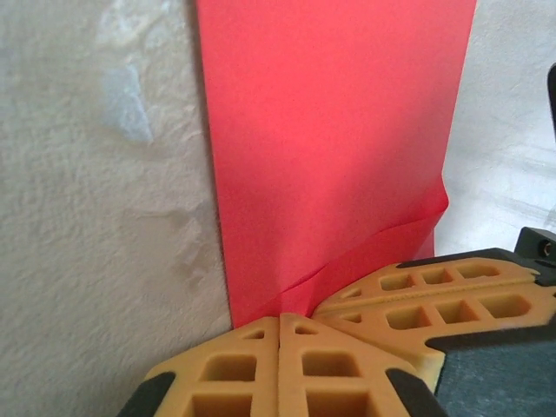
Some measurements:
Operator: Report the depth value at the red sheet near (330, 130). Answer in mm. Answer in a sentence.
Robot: The distance between the camera and the red sheet near (330, 130) comes out to 82 mm.
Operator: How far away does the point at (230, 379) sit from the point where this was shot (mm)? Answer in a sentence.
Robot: The point at (230, 379) sits 73 mm from the camera.
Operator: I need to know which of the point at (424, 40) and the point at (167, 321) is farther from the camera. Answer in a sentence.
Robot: For the point at (424, 40) versus the point at (167, 321), the deeper object is the point at (424, 40).
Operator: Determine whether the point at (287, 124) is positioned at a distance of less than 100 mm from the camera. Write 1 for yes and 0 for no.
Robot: 1
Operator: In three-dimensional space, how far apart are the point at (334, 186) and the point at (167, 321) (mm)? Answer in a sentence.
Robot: Measured in 3D, the distance from the point at (334, 186) to the point at (167, 321) is 52 mm.
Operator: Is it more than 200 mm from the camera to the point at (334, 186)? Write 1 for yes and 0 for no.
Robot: 0
